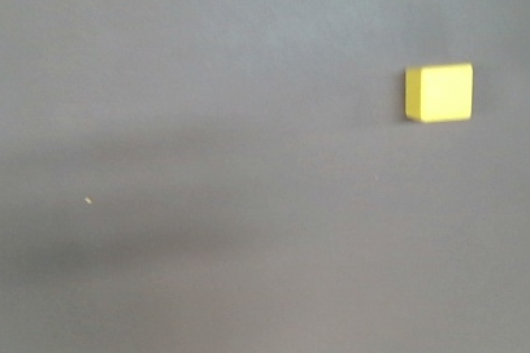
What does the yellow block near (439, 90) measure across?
Approx. 62 mm.

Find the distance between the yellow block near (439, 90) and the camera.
Approx. 479 mm.

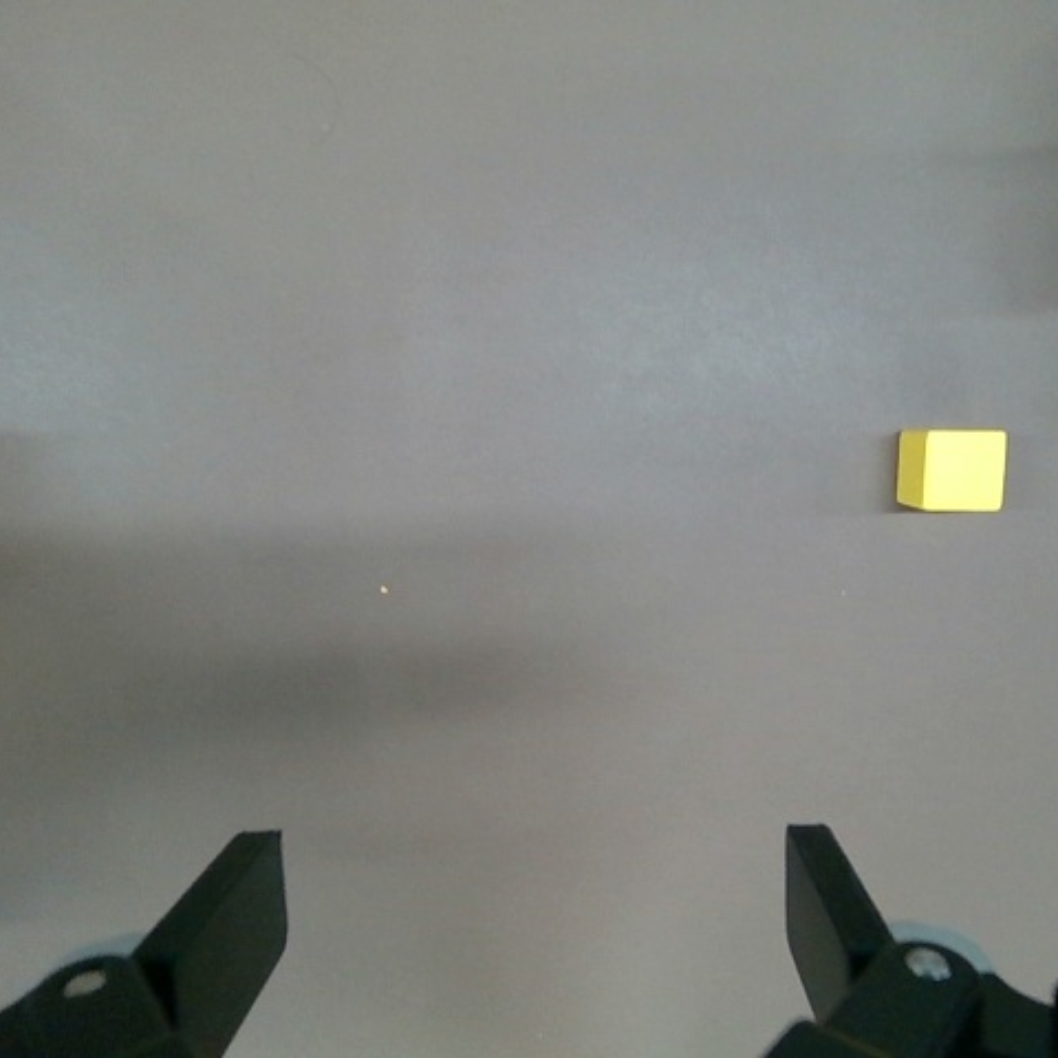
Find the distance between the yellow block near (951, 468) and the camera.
Approx. 524 mm.

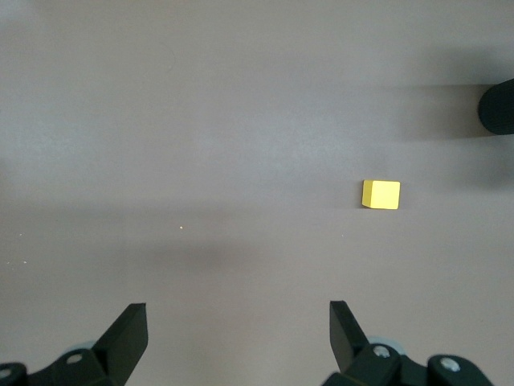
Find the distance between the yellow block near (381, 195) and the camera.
Approx. 551 mm.

